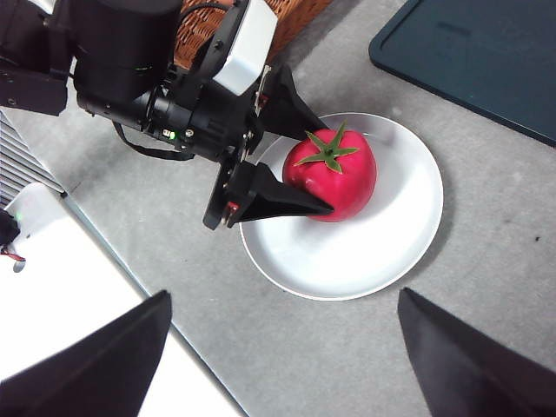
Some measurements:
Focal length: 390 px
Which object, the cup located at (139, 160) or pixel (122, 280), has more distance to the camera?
Not in this picture
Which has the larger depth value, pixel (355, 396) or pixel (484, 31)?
pixel (484, 31)
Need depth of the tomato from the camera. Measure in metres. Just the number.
0.303
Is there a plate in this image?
Yes
